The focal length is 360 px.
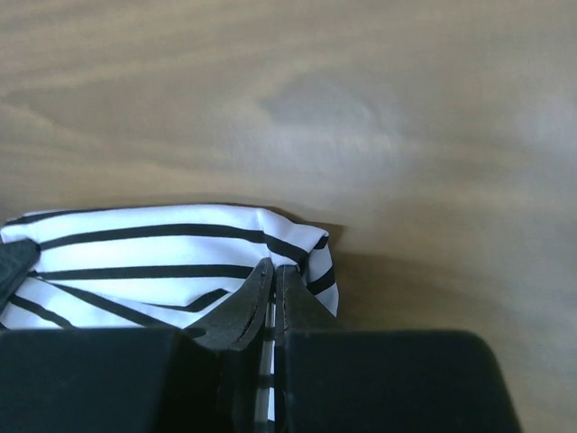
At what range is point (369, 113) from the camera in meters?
0.129

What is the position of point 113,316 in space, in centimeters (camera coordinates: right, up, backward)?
(-9.5, -5.2, -18.9)

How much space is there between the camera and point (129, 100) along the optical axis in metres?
0.174

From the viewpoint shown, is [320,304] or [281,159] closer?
[320,304]

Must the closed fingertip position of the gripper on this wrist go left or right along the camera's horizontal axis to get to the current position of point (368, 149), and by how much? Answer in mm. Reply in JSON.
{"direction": "right", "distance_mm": 34}

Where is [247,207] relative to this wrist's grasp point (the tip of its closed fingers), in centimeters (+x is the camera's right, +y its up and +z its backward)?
(-1.3, 2.4, -0.6)

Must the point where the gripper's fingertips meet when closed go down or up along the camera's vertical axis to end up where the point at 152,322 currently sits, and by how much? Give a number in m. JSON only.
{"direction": "down", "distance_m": 0.033}

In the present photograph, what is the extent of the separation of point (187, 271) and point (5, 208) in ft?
0.519

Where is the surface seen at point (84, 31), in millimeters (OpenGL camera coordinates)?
(-104, 95, -177)

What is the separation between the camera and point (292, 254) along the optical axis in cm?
14.0

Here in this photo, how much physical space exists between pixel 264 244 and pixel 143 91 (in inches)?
3.71

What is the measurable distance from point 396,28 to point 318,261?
88 mm

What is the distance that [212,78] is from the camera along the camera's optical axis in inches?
6.01

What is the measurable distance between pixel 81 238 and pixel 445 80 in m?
0.192

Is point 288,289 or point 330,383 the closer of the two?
point 330,383

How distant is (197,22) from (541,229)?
15.3 centimetres

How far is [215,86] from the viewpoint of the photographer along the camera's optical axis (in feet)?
0.501

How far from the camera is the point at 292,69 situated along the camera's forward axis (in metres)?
0.138

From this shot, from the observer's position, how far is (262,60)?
14.2cm

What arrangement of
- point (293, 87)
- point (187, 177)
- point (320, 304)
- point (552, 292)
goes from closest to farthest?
point (320, 304)
point (552, 292)
point (293, 87)
point (187, 177)

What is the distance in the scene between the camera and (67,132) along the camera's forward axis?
196 mm

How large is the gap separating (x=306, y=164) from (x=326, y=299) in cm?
5.5

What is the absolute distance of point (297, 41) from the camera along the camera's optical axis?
0.443 ft

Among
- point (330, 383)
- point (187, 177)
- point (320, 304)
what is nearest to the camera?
point (330, 383)

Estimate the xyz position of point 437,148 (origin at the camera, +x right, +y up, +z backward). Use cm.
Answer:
(5.1, 2.4, -12.2)

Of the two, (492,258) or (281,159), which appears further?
(281,159)

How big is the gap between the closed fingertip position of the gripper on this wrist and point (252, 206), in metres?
0.028
